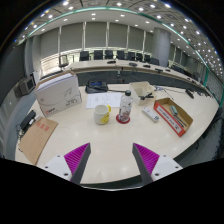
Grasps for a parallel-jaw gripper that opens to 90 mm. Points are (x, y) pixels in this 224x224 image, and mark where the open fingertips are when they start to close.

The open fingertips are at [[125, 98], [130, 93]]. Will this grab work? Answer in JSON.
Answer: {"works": true}

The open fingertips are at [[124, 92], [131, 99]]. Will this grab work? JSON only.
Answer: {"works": true}

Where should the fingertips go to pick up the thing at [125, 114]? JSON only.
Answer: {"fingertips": [[121, 95], [133, 97]]}

